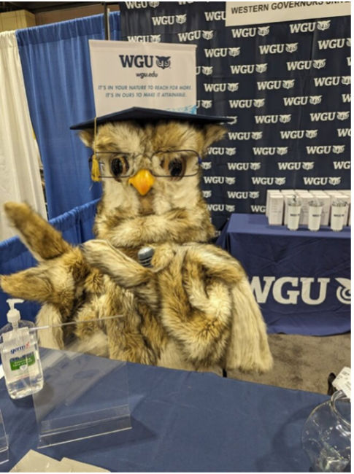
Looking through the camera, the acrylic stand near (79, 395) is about 0.99 m away.
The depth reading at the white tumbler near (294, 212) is 2.07 m.
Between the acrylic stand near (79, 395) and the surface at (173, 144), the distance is 0.70 m.
